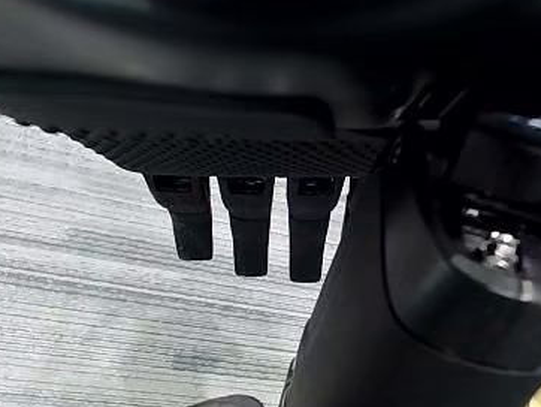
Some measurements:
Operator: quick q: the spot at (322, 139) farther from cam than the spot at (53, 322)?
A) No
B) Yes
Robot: A
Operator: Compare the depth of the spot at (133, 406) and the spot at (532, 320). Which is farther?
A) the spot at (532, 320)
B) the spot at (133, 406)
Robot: B
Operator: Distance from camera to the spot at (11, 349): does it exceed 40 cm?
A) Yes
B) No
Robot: A
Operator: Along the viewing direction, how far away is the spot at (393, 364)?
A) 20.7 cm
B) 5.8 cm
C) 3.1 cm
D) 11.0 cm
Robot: B
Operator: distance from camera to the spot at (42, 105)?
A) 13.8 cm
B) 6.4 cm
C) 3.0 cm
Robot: B
